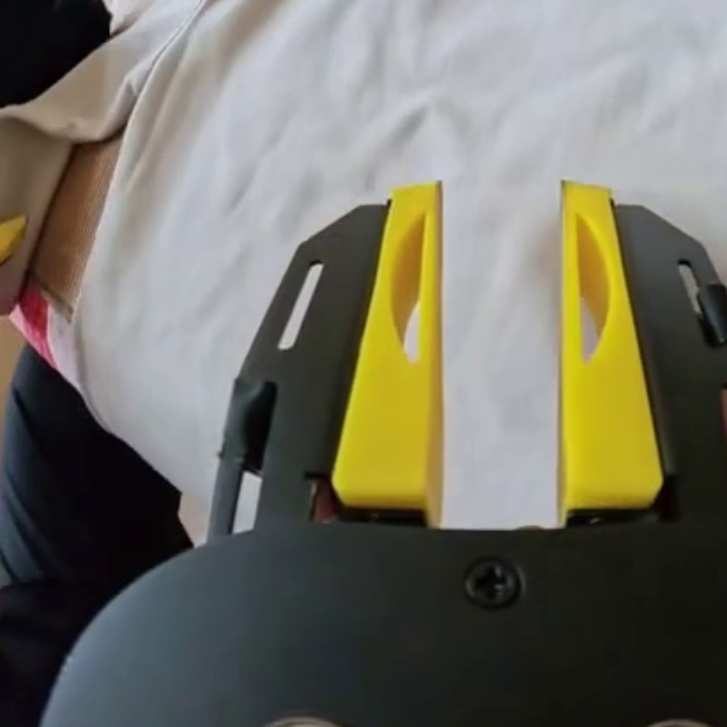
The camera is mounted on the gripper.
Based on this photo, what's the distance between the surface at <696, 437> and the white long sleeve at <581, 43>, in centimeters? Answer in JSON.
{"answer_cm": 18.8}

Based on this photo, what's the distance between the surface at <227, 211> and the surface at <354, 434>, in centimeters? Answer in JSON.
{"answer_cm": 24.9}

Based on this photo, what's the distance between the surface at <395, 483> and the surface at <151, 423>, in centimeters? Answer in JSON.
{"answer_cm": 29.2}

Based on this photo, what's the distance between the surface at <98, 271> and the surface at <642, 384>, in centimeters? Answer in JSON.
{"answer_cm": 38.6}

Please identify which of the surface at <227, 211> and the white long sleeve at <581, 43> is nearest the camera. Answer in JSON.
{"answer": "white long sleeve at <581, 43>"}

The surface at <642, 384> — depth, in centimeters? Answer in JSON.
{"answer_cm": 6.9}

